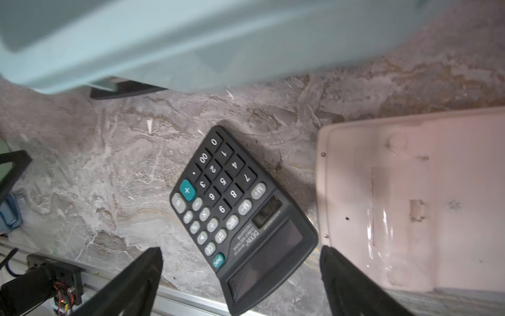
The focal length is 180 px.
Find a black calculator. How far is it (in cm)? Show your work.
Position in the image: (253, 234)
Endpoints: (187, 164), (282, 282)
Span in the image = sqrt((282 - 187)**2 + (282 - 164)**2) = 151 px
True span ~ 14.9 cm
Depth = focal length * true span / span in the image = 180 * 14.9 / 151 = 17.8 cm
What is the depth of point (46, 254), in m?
0.400
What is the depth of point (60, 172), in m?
0.347
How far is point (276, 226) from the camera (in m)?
0.156
